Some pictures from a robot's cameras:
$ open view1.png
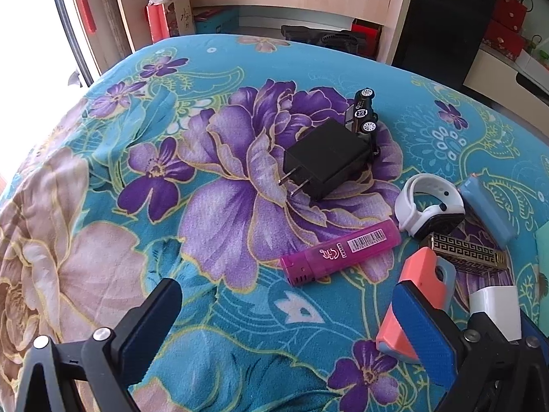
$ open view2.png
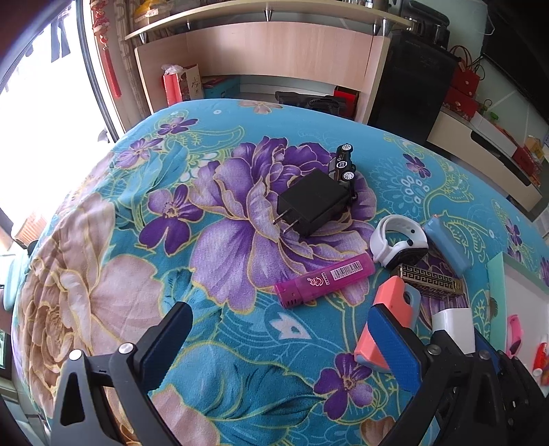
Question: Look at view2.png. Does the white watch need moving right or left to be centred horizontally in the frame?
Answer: left

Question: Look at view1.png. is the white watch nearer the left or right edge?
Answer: right

